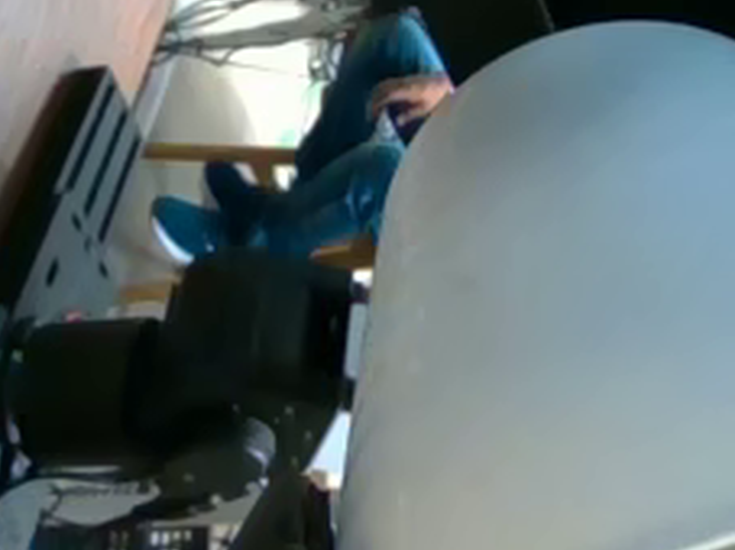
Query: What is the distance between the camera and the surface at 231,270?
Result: 41.7 centimeters
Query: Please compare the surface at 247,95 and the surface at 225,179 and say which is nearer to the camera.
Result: the surface at 225,179
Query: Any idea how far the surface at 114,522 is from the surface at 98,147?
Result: 20.6 centimeters
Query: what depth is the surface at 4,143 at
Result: 50.3 centimeters
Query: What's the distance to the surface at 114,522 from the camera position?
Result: 47.1 centimeters
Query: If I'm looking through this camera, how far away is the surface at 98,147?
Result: 56.8 centimeters
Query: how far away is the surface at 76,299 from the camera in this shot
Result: 52.2 centimeters
